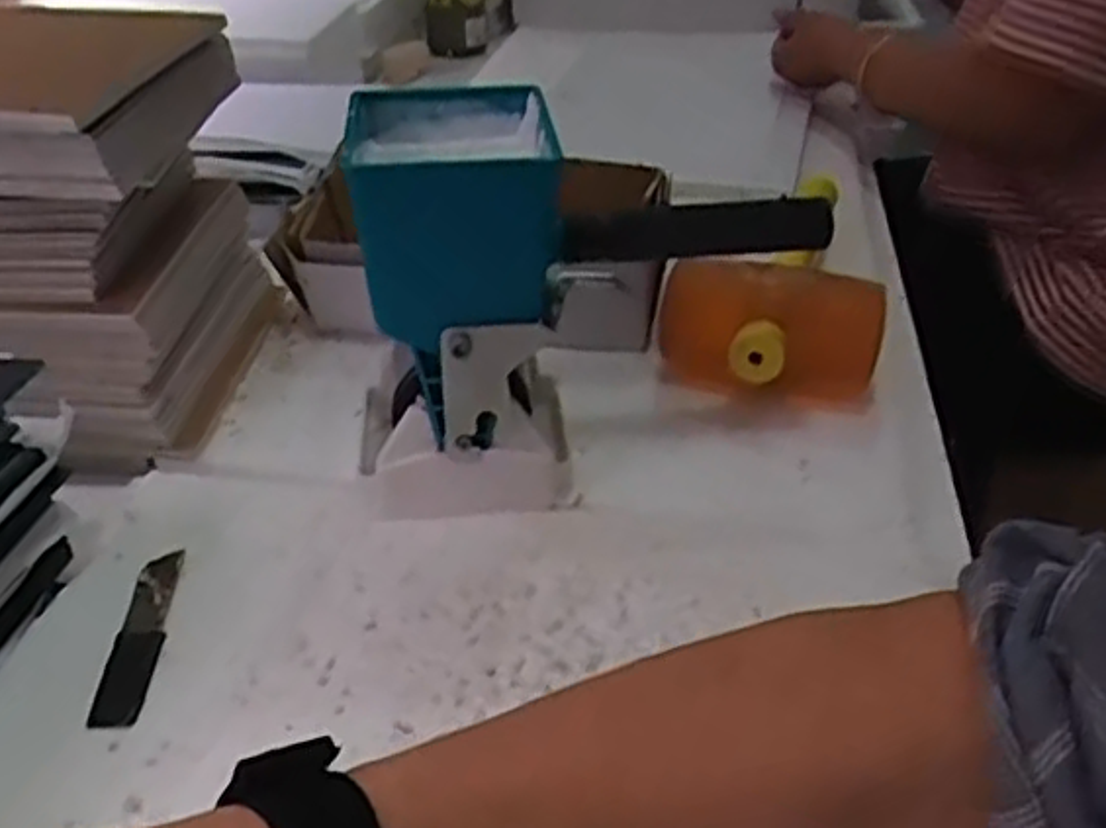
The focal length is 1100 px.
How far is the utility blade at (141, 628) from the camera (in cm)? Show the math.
Endpoints: (172, 552), (108, 729)
Actual size ≈ 8.2 cm
Size in the image = √((172 - 108)² + (729 - 552)²) = 188 px
Depth = focal length · actual size / size in the image = 1100 · 8.2 / 188 = 48.0 cm
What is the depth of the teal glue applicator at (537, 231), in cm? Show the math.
Endpoints: (356, 231), (833, 231)
Actual size ≈ 23.4 cm
Size in the image = 833 - 356 = 477 px
Depth = focal length · actual size / size in the image = 1100 · 23.4 / 477 = 54.0 cm
